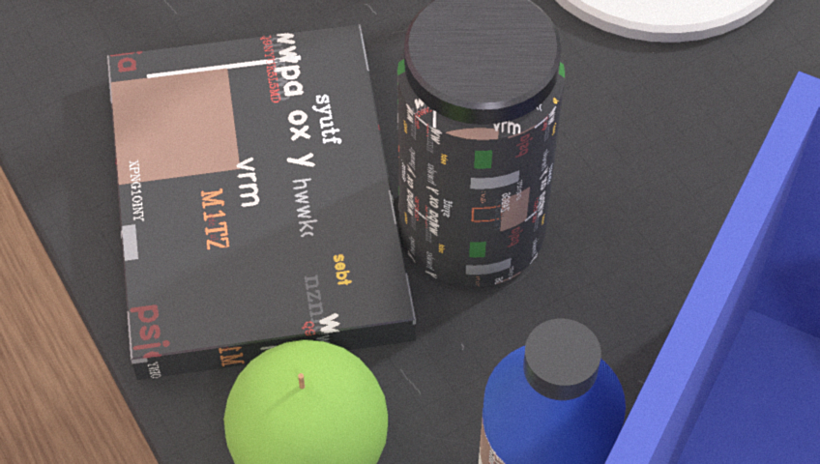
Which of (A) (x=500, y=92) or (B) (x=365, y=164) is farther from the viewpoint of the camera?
(B) (x=365, y=164)

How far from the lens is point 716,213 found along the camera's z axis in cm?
85.5

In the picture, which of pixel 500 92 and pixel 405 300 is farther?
pixel 405 300

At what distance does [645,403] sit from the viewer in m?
0.605

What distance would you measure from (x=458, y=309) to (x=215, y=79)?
18.4cm

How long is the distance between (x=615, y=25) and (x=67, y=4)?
1.021 ft

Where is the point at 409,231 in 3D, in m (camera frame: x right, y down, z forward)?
(0.000, 0.000, 0.815)

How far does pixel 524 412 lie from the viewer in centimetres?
66.0

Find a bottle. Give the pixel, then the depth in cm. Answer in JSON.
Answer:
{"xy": [552, 401], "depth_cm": 65.2}

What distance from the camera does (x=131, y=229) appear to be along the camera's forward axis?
0.824 meters

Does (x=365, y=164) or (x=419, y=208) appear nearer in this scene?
(x=419, y=208)

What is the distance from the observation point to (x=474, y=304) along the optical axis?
825 mm

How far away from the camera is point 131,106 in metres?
0.866

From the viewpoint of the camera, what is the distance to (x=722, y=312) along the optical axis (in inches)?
25.20

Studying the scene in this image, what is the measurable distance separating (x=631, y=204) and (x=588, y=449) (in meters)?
0.223

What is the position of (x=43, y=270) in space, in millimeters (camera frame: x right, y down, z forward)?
(-422, 44, 1887)

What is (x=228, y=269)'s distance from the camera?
81.1cm

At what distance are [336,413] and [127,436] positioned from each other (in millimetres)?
1096
